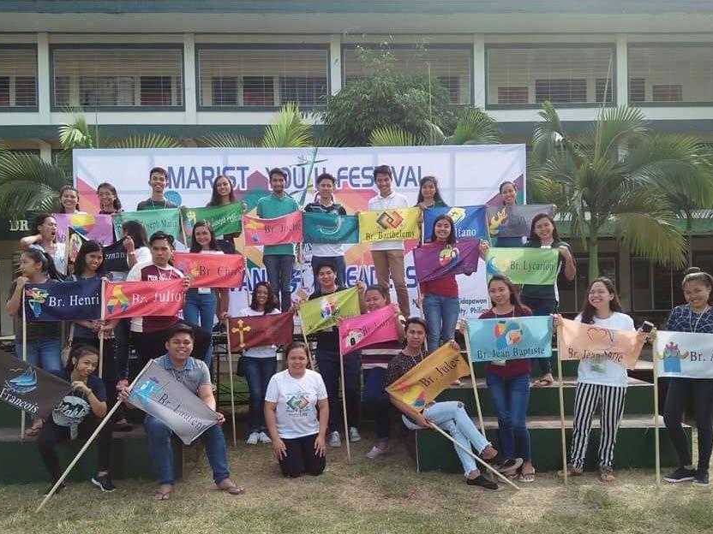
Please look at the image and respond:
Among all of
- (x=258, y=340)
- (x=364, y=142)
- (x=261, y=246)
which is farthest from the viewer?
(x=364, y=142)

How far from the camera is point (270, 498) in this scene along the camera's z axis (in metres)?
5.52

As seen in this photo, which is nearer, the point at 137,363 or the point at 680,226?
the point at 137,363

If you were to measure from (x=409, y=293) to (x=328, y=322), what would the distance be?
3.01 meters

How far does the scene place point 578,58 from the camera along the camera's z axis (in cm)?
1930

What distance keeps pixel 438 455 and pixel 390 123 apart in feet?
28.7

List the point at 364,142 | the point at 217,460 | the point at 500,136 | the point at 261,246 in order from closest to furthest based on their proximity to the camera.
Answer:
the point at 217,460 < the point at 261,246 < the point at 364,142 < the point at 500,136

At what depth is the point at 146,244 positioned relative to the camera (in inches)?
281

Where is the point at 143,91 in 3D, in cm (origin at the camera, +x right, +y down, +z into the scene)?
(-593, -490, 1874)

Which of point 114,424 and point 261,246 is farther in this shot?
point 261,246

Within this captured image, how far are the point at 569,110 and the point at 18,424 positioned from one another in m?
16.5

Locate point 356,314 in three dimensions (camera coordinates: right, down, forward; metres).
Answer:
(0.00, 0.50, 7.02)

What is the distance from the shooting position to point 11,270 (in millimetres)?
18837

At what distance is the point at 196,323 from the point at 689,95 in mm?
18184

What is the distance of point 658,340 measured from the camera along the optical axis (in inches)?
224

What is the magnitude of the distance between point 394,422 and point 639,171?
6.40 metres

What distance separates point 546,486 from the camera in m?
5.69

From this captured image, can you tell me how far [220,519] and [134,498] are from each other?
920 millimetres

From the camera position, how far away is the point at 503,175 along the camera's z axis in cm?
1000

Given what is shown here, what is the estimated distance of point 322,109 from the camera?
1592cm

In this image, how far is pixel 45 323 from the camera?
6.27 meters

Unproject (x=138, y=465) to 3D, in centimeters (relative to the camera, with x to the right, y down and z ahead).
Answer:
(-195, 178, 603)

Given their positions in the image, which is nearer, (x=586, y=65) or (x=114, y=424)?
(x=114, y=424)
